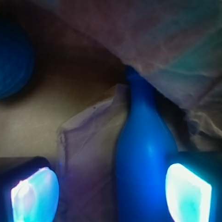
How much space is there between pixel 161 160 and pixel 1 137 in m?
0.088

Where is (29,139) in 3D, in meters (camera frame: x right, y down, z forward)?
(-0.047, 0.016, 0.084)

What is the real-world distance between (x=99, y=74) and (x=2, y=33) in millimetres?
55

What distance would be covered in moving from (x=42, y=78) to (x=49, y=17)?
35mm

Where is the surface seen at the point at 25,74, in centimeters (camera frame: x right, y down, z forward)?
(-4.3, -1.8, 7.5)

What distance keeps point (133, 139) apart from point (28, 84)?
0.068 m

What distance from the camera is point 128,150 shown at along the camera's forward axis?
82 millimetres

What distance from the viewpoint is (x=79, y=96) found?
0.309 feet

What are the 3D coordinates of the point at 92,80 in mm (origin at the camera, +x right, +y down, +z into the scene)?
(-12, -20, 97)

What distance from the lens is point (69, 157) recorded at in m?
0.087

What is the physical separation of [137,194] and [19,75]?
0.084m

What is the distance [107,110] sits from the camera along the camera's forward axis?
3.66 inches

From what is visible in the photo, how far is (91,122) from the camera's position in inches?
3.56

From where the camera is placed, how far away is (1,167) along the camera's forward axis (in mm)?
49

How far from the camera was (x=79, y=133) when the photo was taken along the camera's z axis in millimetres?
89

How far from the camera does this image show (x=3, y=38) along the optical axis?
6.2 cm

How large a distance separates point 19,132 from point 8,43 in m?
0.047

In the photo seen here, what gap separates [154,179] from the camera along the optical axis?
77 mm
